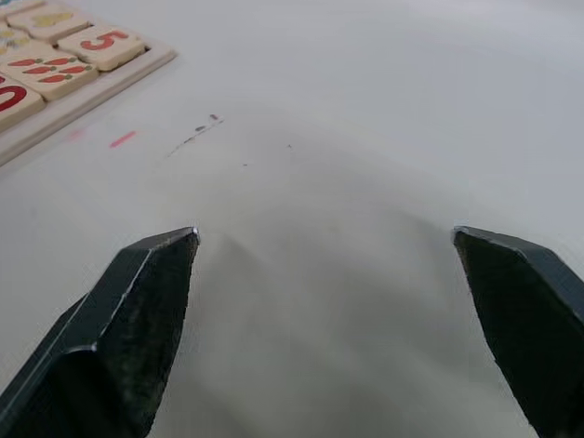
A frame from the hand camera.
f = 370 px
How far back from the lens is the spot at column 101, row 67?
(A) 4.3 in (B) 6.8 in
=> B
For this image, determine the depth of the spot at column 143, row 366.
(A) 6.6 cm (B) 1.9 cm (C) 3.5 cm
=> A
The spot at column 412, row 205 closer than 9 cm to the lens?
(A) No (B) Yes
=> A
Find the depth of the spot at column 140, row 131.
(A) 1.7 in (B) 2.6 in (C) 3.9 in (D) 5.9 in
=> D
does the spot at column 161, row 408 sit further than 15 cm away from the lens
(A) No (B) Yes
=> A
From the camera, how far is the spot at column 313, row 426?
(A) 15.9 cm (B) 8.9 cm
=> B
